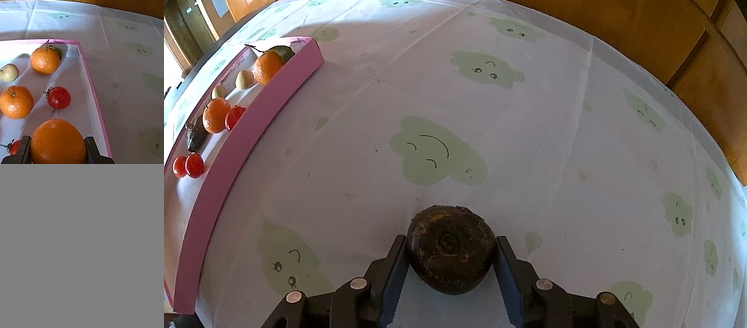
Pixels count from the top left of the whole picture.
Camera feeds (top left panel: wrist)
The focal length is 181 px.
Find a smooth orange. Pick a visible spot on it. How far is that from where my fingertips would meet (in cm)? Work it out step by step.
Where the fingertips would meet: pixel (57, 140), depth ≈ 13.1 cm
Smooth orange: pixel (58, 150), depth ≈ 9.7 cm
Forward = object depth − fingertip depth = 9.7 − 13.1 = -3.4 cm
Right of the fingertips ≈ 0.1 cm
Down from the fingertips ≈ -0.3 cm
Distance = √(forward² + right² + down²) = √((-3.4)² + 0.1² + (-0.3)²) = 3.4 cm
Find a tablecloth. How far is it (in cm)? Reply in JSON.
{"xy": [141, 53], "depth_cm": 34.0}
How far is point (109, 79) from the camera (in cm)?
27.8
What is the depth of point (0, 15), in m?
0.385
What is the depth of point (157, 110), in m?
0.247
